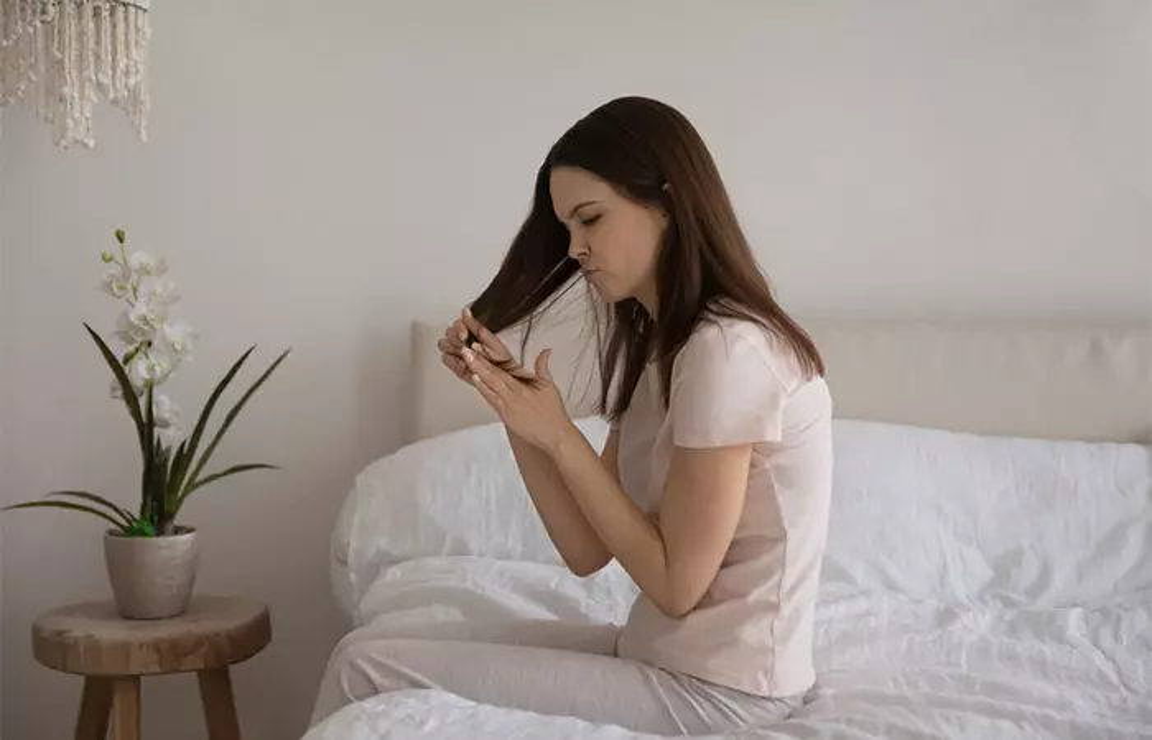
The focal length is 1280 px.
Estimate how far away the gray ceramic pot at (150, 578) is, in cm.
205.9
